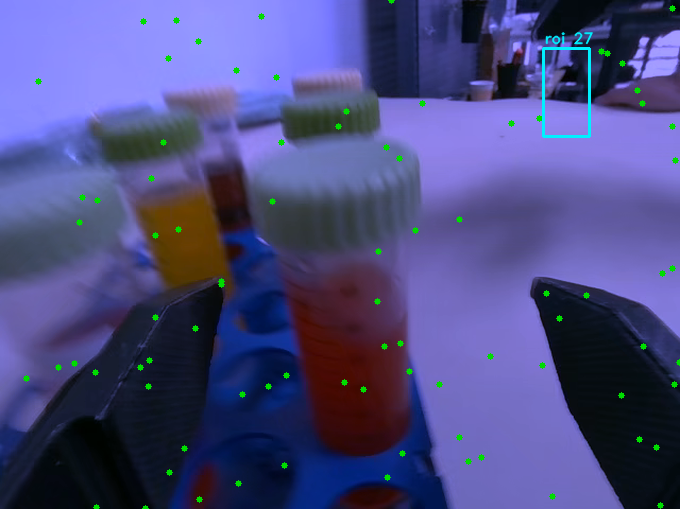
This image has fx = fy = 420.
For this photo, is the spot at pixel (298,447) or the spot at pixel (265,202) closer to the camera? The spot at pixel (265,202).
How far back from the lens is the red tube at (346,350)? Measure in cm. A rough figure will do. About 9 cm.
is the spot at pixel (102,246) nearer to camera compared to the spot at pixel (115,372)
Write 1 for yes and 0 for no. 0
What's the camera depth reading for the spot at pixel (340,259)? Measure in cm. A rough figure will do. About 8 cm.
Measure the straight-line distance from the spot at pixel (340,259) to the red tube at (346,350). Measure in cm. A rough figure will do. About 2 cm.
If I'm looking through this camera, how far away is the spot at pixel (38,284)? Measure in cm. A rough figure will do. About 8 cm.
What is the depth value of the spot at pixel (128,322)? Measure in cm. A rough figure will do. About 7 cm.
